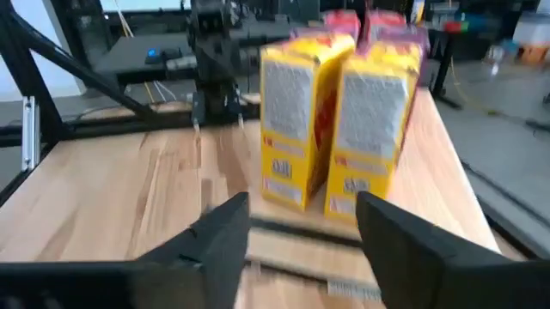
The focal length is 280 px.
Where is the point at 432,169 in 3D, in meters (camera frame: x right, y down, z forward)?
(0.153, 0.015, 0.281)

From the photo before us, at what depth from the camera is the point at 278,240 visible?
0.21 m

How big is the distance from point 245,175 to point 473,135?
2632 mm

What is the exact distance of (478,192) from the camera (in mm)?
1816

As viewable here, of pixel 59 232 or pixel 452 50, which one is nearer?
pixel 59 232

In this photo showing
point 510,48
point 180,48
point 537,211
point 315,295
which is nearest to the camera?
point 315,295

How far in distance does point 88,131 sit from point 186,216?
0.40 metres

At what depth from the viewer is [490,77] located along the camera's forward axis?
3671 mm

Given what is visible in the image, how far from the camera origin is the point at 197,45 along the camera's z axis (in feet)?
1.51

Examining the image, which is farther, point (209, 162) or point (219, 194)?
point (209, 162)

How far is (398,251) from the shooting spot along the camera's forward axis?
0.07m

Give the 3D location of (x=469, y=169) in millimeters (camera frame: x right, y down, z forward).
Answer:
(1381, 110, 2024)

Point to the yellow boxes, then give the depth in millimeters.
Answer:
(339, 120), 179 millimeters

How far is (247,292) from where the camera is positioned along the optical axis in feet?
0.63

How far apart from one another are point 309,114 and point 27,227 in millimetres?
480

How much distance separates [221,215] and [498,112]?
3551mm

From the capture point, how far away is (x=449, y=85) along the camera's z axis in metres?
3.48

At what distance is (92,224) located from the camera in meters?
0.42
